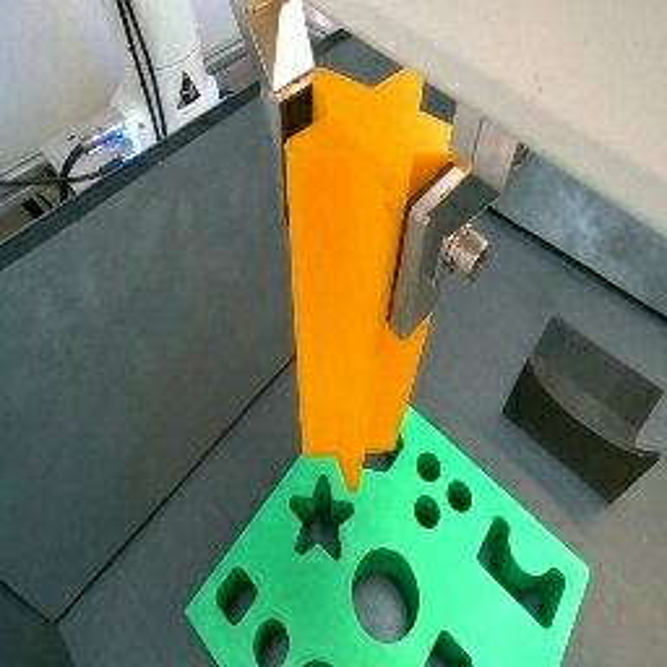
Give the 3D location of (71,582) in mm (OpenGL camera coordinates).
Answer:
(-225, -164, -358)

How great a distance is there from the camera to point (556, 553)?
332mm

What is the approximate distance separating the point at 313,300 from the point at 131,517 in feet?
1.03

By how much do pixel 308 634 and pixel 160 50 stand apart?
1.734 feet

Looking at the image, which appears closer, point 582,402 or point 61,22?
point 582,402

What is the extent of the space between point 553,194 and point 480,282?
14.7 cm

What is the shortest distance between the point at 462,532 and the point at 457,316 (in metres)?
0.23

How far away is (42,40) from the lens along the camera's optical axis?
70.3cm

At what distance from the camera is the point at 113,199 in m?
0.38

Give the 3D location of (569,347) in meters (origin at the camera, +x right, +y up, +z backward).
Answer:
(0.278, -0.010, -0.462)

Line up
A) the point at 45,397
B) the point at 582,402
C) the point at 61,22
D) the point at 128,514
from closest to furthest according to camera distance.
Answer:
the point at 45,397 < the point at 128,514 < the point at 582,402 < the point at 61,22

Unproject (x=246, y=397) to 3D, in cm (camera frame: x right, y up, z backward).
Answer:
(-8.7, -5.0, -45.0)

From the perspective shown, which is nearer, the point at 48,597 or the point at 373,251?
the point at 373,251

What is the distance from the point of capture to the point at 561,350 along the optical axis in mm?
466

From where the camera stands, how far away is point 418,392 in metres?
0.47

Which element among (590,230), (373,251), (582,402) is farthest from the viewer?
(590,230)

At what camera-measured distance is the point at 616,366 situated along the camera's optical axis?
43.8 centimetres

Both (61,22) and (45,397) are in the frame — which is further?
(61,22)

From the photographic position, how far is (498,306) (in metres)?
0.53

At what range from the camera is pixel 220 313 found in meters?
0.43

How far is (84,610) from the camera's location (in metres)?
0.36

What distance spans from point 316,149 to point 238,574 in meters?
0.29

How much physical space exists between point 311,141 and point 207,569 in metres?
0.34
